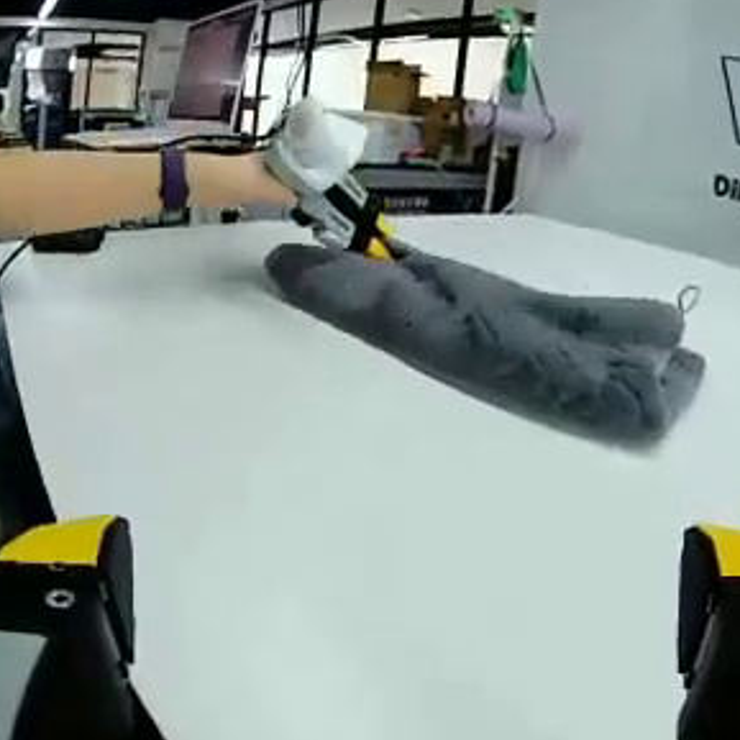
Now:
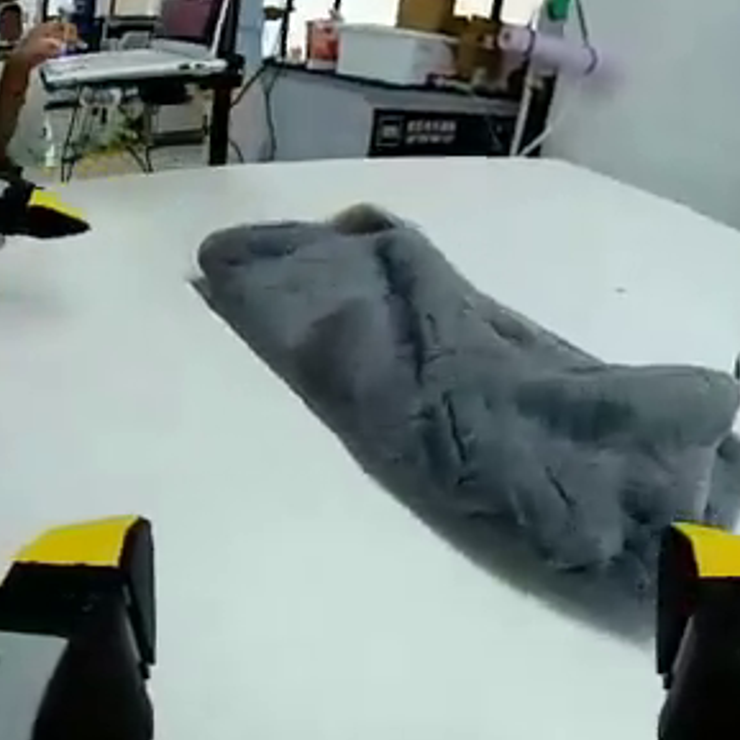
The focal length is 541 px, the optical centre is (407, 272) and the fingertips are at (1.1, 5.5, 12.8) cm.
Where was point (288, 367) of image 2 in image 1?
[349, 322]
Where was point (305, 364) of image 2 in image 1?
[364, 318]
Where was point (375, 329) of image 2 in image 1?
[413, 291]
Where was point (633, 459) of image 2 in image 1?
[605, 348]
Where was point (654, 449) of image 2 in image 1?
[618, 344]
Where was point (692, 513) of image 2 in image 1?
[653, 369]
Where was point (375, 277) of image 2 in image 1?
[404, 269]
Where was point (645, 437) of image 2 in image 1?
[611, 337]
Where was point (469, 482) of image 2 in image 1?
[501, 352]
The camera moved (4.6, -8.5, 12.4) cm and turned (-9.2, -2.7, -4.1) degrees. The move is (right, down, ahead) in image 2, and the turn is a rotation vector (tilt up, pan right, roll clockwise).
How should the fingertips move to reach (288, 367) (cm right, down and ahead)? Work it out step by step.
Same point in image 1: (349, 322)
Lens distortion: small
Corrected for the turn = (349, 322) rotated by (9.2, 2.7, 4.1) degrees = (374, 232)
Parallax in y = 232 - 367 = -135 px
Pixels from centre = 232 - 272 = -40 px
Depth = (focal length × move down - pixels from centre × move ahead) / parallax = (541 × (-8.5) - (-40) × 12.4) / (-135) = (-4598.5 - (-496)) / (-135) = -4102.5 / (-135) = 30.4 cm
Right of the camera ≈ -6.9 cm
Down from the camera ≈ 5.5 cm
From the fingertips = (right, down, depth) - fingertips = (-6.9, 5.5, 30.4) - (1.1, 5.5, 12.8) = (-8.0, 0.0, 17.6) cm
Between the fingers? no
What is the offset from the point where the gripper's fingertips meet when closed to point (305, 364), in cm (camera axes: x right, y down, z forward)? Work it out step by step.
Same point in image 1: (364, 318)
Lens distortion: small
Corrected for the turn = (364, 318) rotated by (9.2, 2.7, 4.1) degrees = (390, 229)
Parallax in y = 229 - 364 = -135 px
Pixels from centre = 229 - 272 = -43 px
Depth = (focal length × move down - pixels from centre × move ahead) / parallax = (541 × (-8.5) - (-43) × 12.4) / (-135) = (-4598.5 - (-533.2)) / (-135) = -4065.3 / (-135) = 30.1 cm
Right of the camera ≈ -5.8 cm
Down from the camera ≈ 5.3 cm
From the fingertips = (right, down, depth) - fingertips = (-5.8, 5.3, 30.1) - (1.1, 5.5, 12.8) = (-6.9, -0.2, 17.3) cm
Between the fingers? no
